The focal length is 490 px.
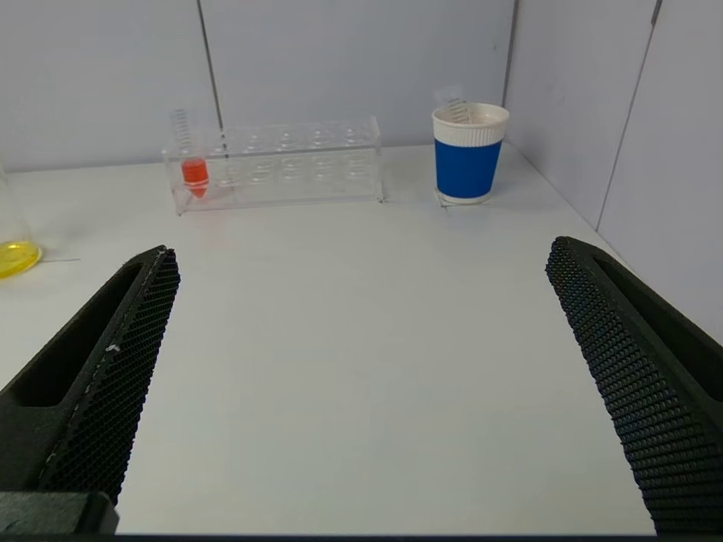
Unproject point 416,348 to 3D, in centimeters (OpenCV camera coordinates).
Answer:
(3.9, 5.7, 36.2)

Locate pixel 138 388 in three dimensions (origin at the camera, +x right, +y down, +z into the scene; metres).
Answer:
(-0.045, 0.024, 0.096)

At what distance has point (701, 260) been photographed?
357 millimetres

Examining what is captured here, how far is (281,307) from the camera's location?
40.4 cm

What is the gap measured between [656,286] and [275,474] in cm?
33.0

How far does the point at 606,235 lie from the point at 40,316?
515mm

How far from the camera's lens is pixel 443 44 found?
0.65m

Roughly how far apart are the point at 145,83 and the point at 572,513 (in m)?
0.67

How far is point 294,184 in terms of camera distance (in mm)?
554

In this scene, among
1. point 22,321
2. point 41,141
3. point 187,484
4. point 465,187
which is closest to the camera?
point 187,484

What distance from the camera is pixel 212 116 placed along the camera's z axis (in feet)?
2.23

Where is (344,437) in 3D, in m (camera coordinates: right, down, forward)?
(-0.011, 0.102, 0.297)

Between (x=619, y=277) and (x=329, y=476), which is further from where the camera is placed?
(x=329, y=476)

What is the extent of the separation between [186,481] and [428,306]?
22.2 cm

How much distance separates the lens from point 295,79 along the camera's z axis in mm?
659

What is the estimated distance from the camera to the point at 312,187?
555 millimetres

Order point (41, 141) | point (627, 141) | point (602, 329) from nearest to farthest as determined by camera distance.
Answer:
point (602, 329) → point (627, 141) → point (41, 141)

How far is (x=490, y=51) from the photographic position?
0.66 metres

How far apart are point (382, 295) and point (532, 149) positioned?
34.2cm

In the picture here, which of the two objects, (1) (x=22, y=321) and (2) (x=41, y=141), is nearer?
(1) (x=22, y=321)

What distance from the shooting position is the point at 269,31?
62.3cm

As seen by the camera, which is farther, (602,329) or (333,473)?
(333,473)

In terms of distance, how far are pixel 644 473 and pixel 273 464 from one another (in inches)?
9.04
